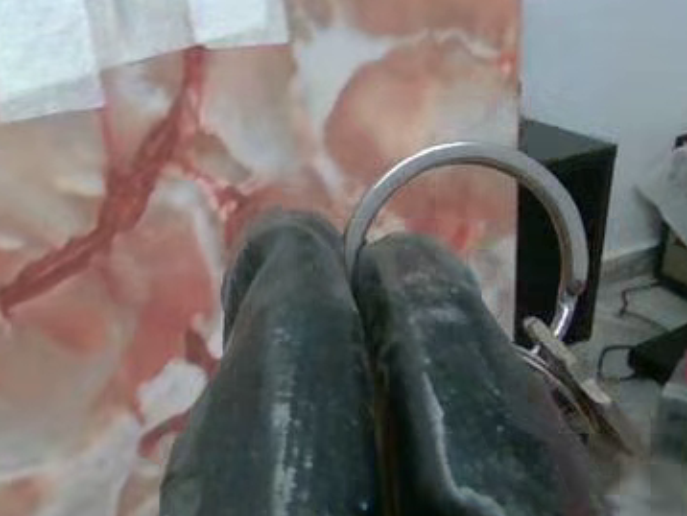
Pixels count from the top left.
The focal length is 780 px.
the spot at <202, 152> depth estimate: 26 cm.
the spot at <123, 62> depth (from camera): 24 cm.
depth reading for the spot at <10, 421>: 26 cm.
the spot at <10, 421> to the spot at <202, 152> straight line: 11 cm.
the spot at <102, 119> to the spot at <18, 137> straight line: 3 cm.
lens-to-spot at <18, 137> distance: 23 cm.
camera range to the spot at <102, 119>: 24 cm.
